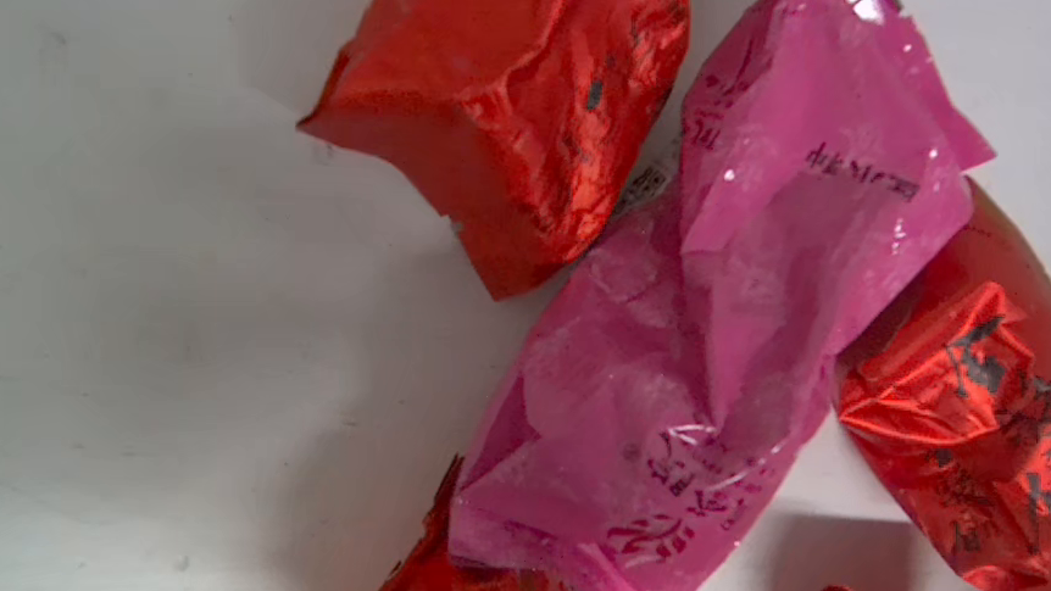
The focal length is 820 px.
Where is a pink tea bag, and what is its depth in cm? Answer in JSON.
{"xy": [665, 397], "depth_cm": 13.6}
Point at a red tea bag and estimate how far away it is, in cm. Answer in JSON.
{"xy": [502, 77], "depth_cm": 13.0}
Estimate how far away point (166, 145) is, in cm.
14.6
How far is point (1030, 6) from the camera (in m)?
0.20
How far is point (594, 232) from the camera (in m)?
0.15
